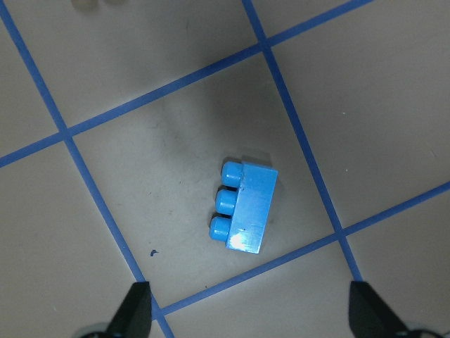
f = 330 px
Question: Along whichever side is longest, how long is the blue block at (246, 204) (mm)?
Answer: Roughly 94 mm

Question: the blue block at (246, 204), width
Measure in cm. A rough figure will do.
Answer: Roughly 6 cm

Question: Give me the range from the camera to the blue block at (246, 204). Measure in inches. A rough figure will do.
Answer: Roughly 14 in

